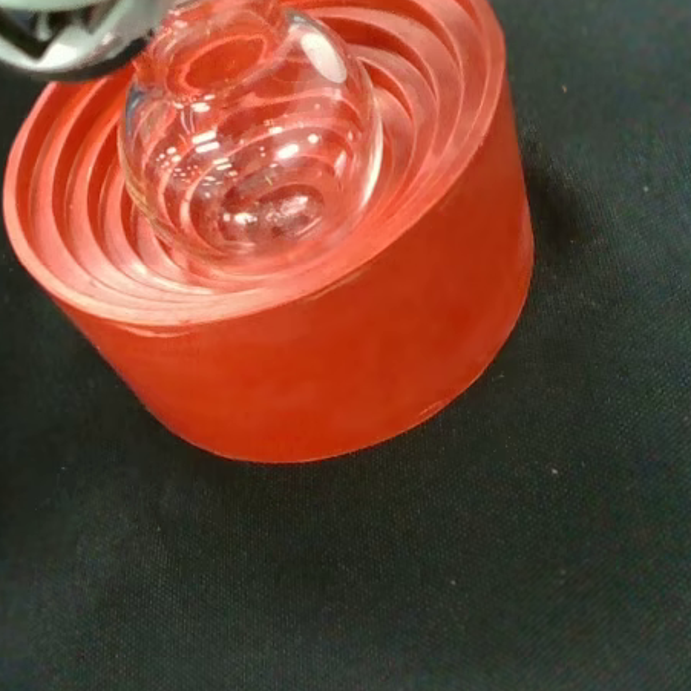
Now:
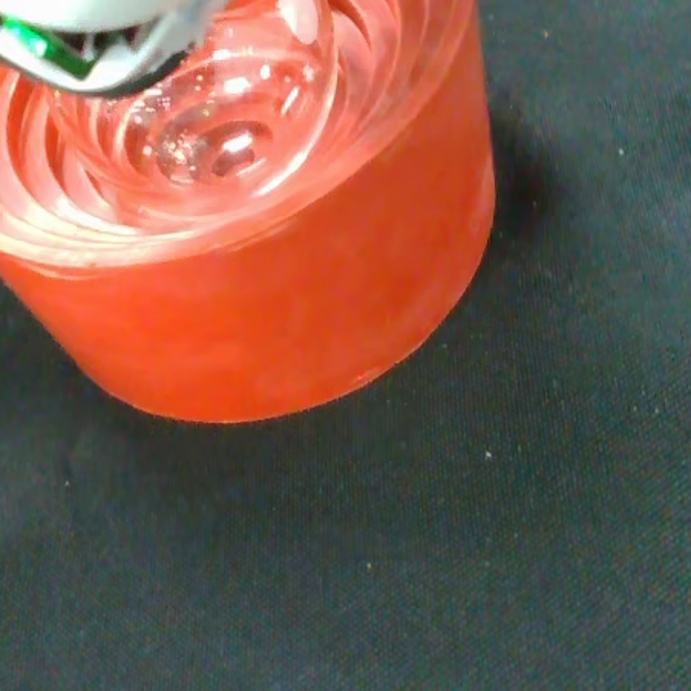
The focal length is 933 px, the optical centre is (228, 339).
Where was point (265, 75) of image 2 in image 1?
[313, 141]
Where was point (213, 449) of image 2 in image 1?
[294, 486]
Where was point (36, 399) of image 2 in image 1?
[121, 453]
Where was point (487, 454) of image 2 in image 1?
[554, 471]
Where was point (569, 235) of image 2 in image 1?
[606, 267]
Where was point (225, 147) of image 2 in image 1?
[282, 211]
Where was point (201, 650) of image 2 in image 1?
[302, 672]
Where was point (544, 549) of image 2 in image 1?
[616, 554]
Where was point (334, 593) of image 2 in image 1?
[423, 610]
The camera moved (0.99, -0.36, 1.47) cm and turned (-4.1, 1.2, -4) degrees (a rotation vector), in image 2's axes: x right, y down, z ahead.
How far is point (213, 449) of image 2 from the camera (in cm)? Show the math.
In image 1: (294, 486)
Lens distortion: small
With the camera's turn undone = (294, 486) rotated by (4.1, -1.2, 4) degrees = (266, 422)
Parallax in x = 266 - 213 = 53 px
Pixels from centre = 266 - 228 = 38 px
Depth = (focal length * move right - pixels from centre * move ahead) / parallax = (933 * 0.99 - 38 * 1.47) / 53 = (923.67 - 55.86) / 53 = 867.81 / 53 = 16.4 cm
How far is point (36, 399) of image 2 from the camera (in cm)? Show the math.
In image 1: (121, 453)
Lens distortion: small
With the camera's turn undone = (121, 453) rotated by (4.1, -1.2, 4) degrees = (96, 378)
Parallax in x = 96 - 36 = 60 px
Pixels from centre = 96 - 228 = -132 px
Depth = (focal length * move right - pixels from centre * move ahead) / parallax = (933 * 0.99 - (-132) * 1.47) / 60 = (923.67 - (-194.04)) / 60 = 1117.71 / 60 = 18.6 cm
